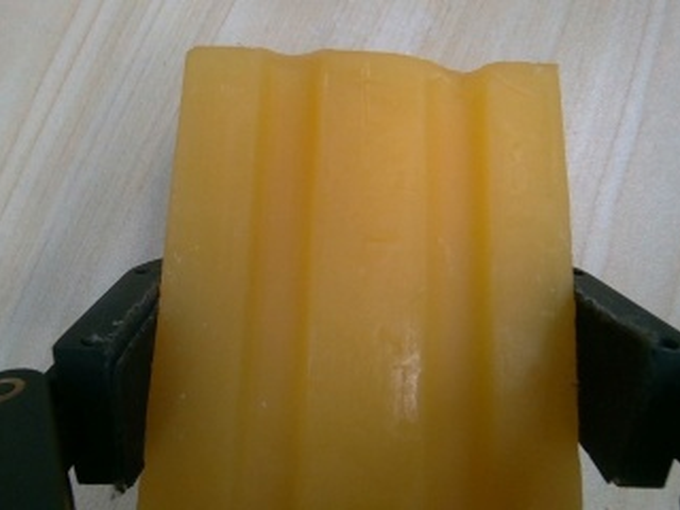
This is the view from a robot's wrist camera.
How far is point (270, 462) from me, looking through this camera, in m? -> 0.068 m
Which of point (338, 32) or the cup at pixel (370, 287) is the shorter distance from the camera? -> The cup at pixel (370, 287)
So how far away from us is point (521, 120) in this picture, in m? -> 0.081 m
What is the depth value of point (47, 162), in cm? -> 11.2 cm
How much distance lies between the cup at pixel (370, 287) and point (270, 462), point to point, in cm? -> 3.0 cm
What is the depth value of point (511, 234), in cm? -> 7.7 cm
